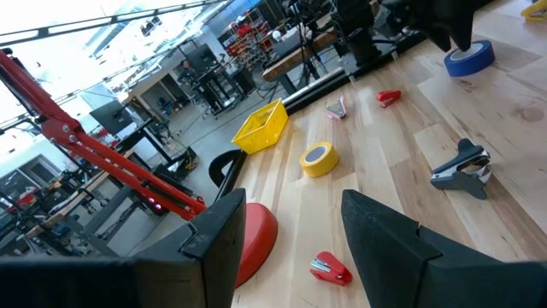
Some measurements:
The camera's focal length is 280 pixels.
Question: Please tell me the depth of the blue tape roll seen at 464,64 as seen from the camera.
Answer: 41.0 cm

Question: Please tell me the depth of the yellow tape roll seen at 320,158 as seen from the camera.
Answer: 43.6 cm

Question: Relative to my fingertips, how far to the side is the blue tape roll seen at 464,64?
Answer: right by 27.2 cm

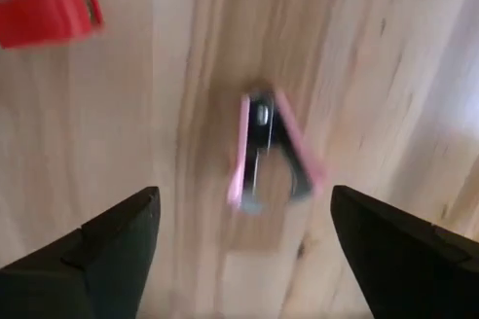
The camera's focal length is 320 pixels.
Question: Please tell me the depth of the pink staple remover as seen from the camera.
Answer: 15.4 cm

Question: Relative to my fingertips, how far to the side is the pink staple remover?
Answer: right by 1.2 cm

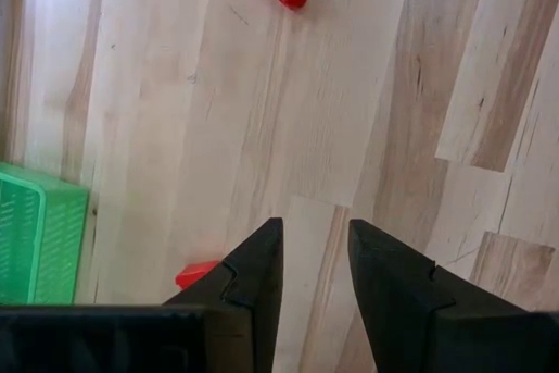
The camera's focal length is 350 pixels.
Question: Please tell me the depth of the basket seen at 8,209 as seen from the camera.
Answer: 31.2 cm

Question: Relative to my fingertips, how far to the side is the basket?
Answer: left by 25.9 cm

